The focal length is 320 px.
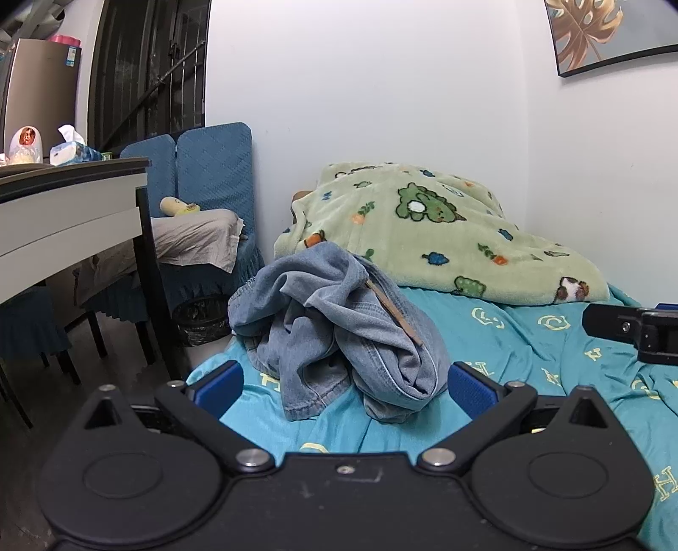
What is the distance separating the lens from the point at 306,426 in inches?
12.91

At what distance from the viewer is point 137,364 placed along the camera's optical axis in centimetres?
102.6

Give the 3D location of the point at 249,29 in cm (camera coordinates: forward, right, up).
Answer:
(99.1, -43.1, 116.7)

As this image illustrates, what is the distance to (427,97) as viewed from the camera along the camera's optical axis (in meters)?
1.109

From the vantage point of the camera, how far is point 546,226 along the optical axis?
3.700ft

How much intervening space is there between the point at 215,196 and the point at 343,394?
3.567 ft

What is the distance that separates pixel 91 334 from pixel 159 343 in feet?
2.819

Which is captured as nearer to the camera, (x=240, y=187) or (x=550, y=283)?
(x=550, y=283)

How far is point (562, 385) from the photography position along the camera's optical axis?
1.268 ft

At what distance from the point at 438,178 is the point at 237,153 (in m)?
0.801

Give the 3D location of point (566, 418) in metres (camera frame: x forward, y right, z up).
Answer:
(0.066, 0.060, -0.035)

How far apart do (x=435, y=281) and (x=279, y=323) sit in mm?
381

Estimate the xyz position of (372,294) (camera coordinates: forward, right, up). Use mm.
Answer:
(351, 29, -3)

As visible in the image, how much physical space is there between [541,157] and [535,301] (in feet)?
2.850

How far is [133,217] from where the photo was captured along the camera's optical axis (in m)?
0.598

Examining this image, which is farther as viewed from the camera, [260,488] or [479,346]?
[479,346]

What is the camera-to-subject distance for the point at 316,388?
35.5cm

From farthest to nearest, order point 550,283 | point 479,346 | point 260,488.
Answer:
point 550,283 > point 479,346 > point 260,488

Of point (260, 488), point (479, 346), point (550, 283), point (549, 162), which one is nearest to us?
point (260, 488)

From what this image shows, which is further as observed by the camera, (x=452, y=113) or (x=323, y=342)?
(x=452, y=113)

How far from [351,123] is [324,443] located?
3.953 ft

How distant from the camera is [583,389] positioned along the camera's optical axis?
78 mm

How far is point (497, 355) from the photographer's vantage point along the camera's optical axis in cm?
44.7
